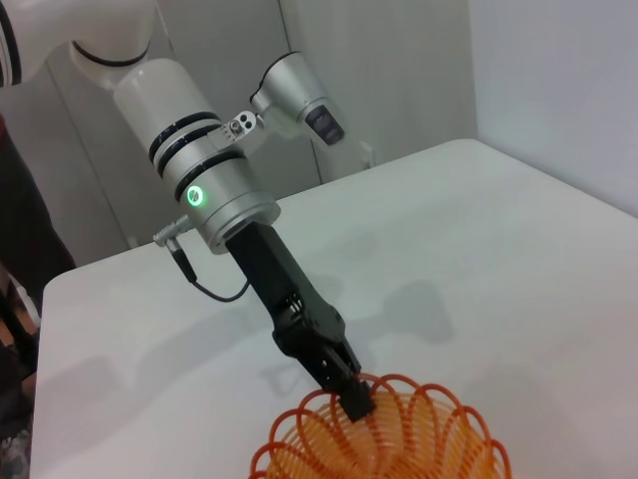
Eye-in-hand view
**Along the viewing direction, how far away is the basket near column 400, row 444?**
approximately 1.3ft

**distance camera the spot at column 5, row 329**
approximately 6.4ft

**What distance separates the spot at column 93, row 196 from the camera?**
approximately 6.3ft

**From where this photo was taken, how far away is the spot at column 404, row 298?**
approximately 1.9ft

